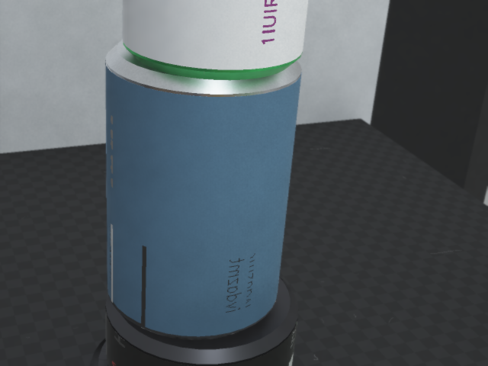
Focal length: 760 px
### What is the direct line distance between the can at (196,196) and the surface at (162,71) in mm?
46 mm

### Of the surface at (162,71) and the surface at (21,211), is the latter farther from the camera? (Y/N)
Y

### Taking depth into account, what's the distance between the surface at (81,226) and the surface at (114,34) in mm?
174 mm

### Estimate the camera's range to the surface at (81,226). Report lengths in mm.
518 mm

### What's the z-distance of the can at (196,196) from the camera in mm?
271 mm

### how far apart the surface at (156,306) and the surface at (185,137)
Report lengths in mm.
73 mm

